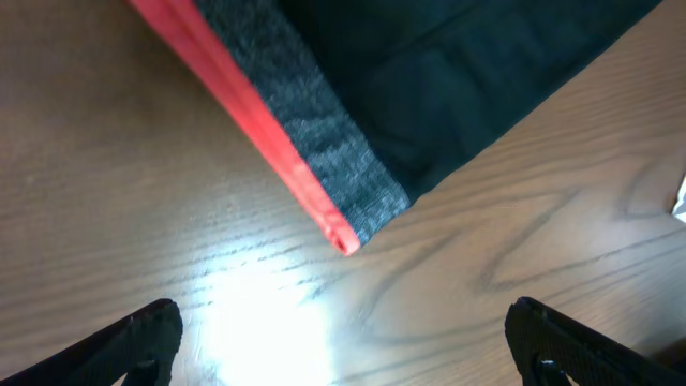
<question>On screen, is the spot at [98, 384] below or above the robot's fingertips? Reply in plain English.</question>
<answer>In the frame, the spot at [98, 384] is below the robot's fingertips.</answer>
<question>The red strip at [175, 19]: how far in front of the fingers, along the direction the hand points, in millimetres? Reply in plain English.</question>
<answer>The gripper's remaining advance to be level with the red strip at [175, 19] is 107 mm.</answer>
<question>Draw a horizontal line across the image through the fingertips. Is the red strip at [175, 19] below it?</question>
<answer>No.</answer>
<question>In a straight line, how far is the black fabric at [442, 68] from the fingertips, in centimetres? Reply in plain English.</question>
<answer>Measured from the fingertips, the black fabric at [442, 68] is 17.2 cm away.</answer>
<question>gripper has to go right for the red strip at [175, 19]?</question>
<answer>No</answer>
